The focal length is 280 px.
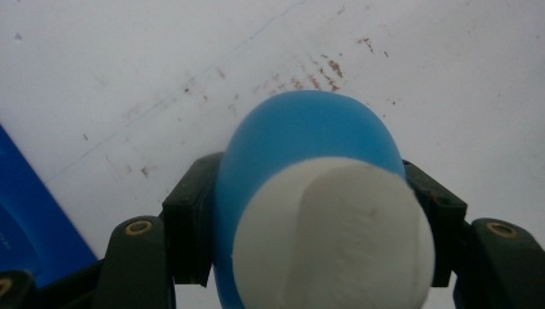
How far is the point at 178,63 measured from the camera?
0.232m

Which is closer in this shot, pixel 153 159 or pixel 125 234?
pixel 125 234

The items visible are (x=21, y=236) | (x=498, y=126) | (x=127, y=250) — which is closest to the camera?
(x=127, y=250)

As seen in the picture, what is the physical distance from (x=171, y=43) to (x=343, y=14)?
14.6 centimetres

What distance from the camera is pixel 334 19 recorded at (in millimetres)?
232

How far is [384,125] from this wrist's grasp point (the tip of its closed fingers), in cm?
14.8

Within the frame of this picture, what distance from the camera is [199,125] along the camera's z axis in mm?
232

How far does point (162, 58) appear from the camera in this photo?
232mm

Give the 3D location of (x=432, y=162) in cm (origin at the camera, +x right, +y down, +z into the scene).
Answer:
(13.3, 0.7, 23.2)

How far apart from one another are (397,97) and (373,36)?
5.4 cm

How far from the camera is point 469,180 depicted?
232mm

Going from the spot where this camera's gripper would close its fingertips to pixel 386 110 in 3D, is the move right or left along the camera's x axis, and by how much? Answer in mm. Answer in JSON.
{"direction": "right", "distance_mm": 85}

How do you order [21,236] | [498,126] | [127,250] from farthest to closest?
[498,126]
[21,236]
[127,250]

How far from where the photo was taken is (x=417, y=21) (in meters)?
0.232

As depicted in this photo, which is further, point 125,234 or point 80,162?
point 80,162

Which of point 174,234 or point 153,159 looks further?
point 153,159

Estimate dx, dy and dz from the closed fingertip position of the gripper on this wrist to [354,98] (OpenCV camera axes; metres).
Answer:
(0.058, -0.054, 0.118)

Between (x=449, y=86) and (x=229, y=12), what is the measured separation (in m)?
0.194

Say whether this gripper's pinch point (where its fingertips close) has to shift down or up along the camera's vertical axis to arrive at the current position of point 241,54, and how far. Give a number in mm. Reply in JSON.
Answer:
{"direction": "up", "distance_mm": 91}

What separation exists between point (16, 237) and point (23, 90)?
0.126m

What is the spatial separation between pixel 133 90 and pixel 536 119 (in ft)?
1.109

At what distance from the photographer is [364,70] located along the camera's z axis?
0.232 metres

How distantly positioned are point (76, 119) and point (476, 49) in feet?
1.116

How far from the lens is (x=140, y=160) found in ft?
0.761

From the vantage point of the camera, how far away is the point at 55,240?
20.6 centimetres

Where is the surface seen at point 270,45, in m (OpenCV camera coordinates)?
(-0.002, -0.091, 0.232)

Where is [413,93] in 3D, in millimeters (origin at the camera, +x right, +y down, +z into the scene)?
(117, -51, 232)
